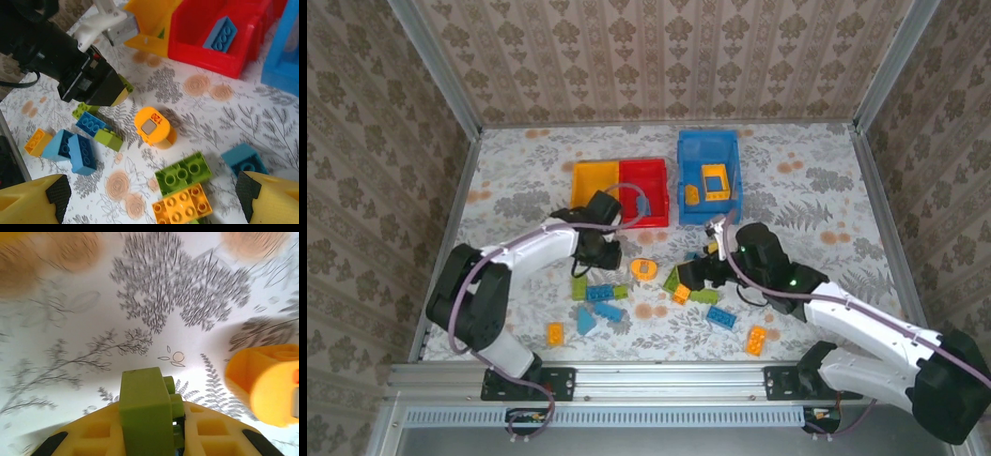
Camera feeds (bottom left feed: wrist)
(1) quick q: the light green studded lego located at <146, 412> farther from cam than the spot at <100, 376>?
a: No b: Yes
Solution: a
(2) How far are the spot at <84, 409> and the light green studded lego located at <146, 412> from each other?
a: 1.6 cm b: 7.5 cm c: 3.5 cm
Solution: b
(3) please estimate depth for the spot at <81, 395>
a: 7.7 cm b: 12.2 cm
Solution: b
(4) Looking at this photo, what's the depth of the spot at <171, 374>?
a: 12.3 cm b: 5.0 cm c: 19.2 cm d: 7.9 cm
Solution: a
